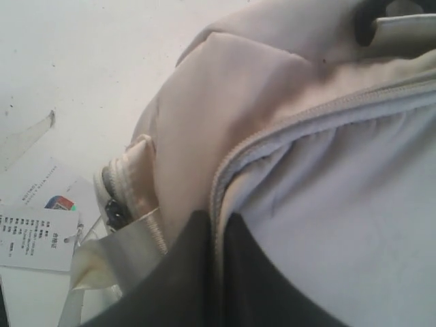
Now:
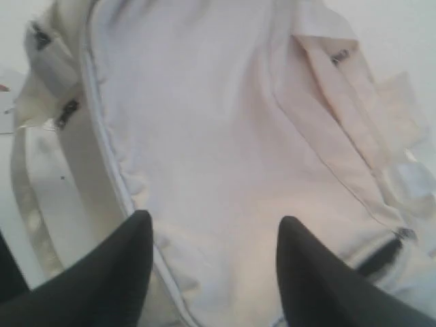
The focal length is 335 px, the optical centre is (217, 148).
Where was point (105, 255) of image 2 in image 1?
on the gripper
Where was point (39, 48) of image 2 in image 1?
[110, 220]
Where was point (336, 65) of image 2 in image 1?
out of view
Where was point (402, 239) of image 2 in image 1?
out of view
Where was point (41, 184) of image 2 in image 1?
out of view
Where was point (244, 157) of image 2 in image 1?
out of view
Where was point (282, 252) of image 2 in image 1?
on the gripper
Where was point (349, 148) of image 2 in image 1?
out of view
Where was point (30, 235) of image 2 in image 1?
out of view
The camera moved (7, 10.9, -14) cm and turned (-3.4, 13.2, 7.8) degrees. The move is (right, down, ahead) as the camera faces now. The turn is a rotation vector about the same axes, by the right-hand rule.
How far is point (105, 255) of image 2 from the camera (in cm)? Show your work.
Match in image 1: it moves with the camera, so can't triangulate
Depth by eye ≈ 8.6 cm
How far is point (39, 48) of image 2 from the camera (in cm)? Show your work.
Match in image 1: (110, 220)
Lens distortion: small
Corrected for the turn = (110, 220) rotated by (3.4, -13.2, -7.8) degrees = (30, 226)
Shift in y = 226 − 48 = 178 px
Pixels from centre = 226 − 148 = 78 px
Depth = (focal length × move down − pixels from centre × move ahead) / shift = (335 × 10.9 − 78 × (-14)) / 178 = (3651.5 − (-1092)) / 178 = 4743.5 / 178 = 26.6 cm
